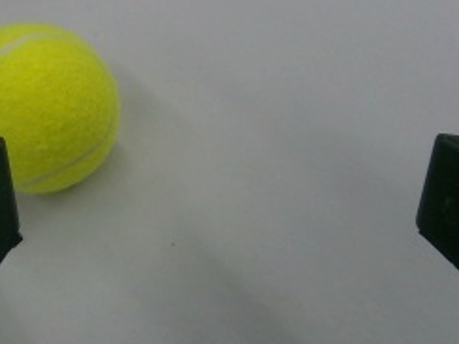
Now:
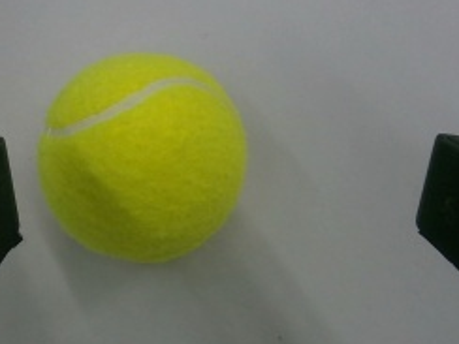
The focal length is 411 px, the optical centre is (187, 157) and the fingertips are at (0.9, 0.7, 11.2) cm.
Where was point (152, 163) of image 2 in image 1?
[26, 87]
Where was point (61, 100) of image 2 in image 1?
out of view
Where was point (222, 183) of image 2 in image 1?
[89, 105]
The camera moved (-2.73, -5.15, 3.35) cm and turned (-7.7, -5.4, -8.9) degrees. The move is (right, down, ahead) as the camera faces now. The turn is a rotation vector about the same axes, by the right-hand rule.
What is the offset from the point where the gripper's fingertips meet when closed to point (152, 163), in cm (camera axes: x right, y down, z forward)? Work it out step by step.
Same point in image 1: (26, 87)
Lens distortion: small
With the camera's turn undone = (26, 87) rotated by (7.7, 5.4, 8.9) degrees = (81, 10)
Parallax in y = 10 - 163 = -153 px
Pixels from centre = 10 - 157 = -147 px
Depth = (focal length * move down - pixels from centre * move ahead) / parallax = (411 * (-5.15) - (-147) * 3.35) / (-153) = (-2116.65 - (-492.45)) / (-153) = -1624.2 / (-153) = 10.6 cm
Right of the camera = (x - centre x) * depth / focal length = (152 - 187) * 10.6 / 411 = -0.9 cm
Down from the camera = (y - centre y) * depth / focal length = (163 - 157) * 10.6 / 411 = 0.2 cm
Offset = (right, down, depth) - fingertips = (-0.9, 0.2, 10.6) - (0.9, 0.7, 11.2) = (-1.8, -0.5, -0.6) cm
Between the fingers? yes
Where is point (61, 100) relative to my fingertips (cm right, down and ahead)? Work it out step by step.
Same point in image 1: out of view, so can't triangulate
Depth ≈ 11.9 cm
Right of the camera = (x - centre x) * depth / focal length = (61 - 187) * 11.9 / 411 = -3.6 cm
Down from the camera = (y - centre y) * depth / focal length = (100 - 157) * 11.9 / 411 = -1.7 cm
Offset = (right, down, depth) - fingertips = (-3.6, -1.7, 11.9) - (0.9, 0.7, 11.2) = (-4.5, -2.4, 0.7) cm
Between the fingers? no
